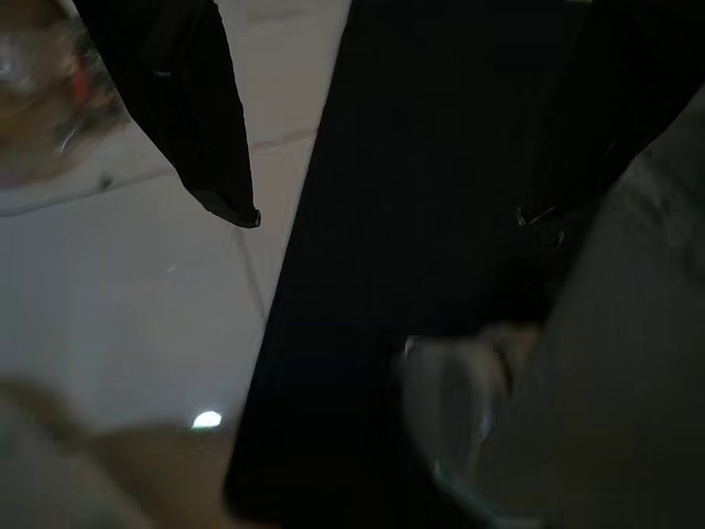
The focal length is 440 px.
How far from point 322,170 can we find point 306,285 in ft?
0.655

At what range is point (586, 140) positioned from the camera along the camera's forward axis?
8.4 centimetres

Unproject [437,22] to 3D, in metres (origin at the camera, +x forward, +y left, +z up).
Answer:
(0.822, -0.162, 0.482)

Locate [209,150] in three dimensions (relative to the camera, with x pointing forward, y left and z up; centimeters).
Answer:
(7.9, 2.6, 2.3)

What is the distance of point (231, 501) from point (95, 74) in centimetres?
66.1

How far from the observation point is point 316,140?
0.733 meters

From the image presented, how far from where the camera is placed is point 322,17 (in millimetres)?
828

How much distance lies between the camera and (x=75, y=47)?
2.115 ft

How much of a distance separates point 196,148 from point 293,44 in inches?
32.91

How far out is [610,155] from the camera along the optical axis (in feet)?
0.268

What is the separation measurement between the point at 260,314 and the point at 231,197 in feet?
1.833

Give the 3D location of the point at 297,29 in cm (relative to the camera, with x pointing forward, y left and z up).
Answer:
(81.5, 10.5, 46.5)

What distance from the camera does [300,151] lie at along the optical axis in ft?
2.401

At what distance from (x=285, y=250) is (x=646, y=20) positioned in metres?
0.619

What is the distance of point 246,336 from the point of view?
625 millimetres

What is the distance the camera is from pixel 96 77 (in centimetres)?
66.9

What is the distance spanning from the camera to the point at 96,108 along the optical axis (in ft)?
2.230

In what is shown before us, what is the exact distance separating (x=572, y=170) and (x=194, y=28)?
0.077 m
